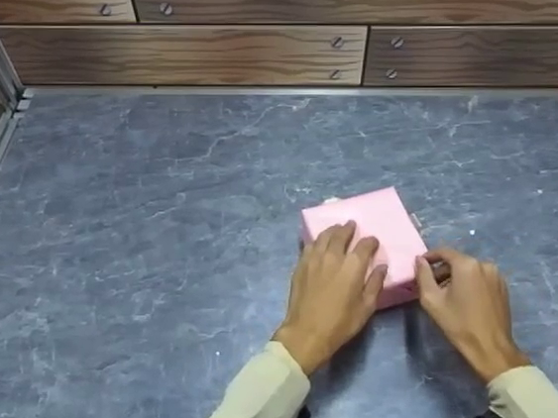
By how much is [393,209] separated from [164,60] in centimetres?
45.8

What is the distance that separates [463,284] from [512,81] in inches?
19.30

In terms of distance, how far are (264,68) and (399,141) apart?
0.833 feet

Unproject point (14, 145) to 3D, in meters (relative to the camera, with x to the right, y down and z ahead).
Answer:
(-0.405, -0.098, 0.820)

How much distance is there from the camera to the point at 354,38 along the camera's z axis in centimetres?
81.8

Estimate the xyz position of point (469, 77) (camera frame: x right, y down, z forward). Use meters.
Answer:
(0.313, -0.217, 0.867)

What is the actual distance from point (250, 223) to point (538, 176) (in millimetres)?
413

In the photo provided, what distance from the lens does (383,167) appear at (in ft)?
2.54

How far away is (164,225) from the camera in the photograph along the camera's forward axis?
2.382 ft

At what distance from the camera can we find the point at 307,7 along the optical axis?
0.78 metres

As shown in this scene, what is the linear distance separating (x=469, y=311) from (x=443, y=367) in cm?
12.2

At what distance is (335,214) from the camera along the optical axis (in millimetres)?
653

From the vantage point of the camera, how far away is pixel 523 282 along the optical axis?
67.2cm

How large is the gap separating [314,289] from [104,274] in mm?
296

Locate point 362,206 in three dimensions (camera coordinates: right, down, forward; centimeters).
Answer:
(10.2, -0.4, 65.9)

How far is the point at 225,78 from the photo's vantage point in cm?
89.9

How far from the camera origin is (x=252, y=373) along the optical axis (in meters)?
0.47

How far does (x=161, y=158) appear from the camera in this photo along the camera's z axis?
79.2 cm
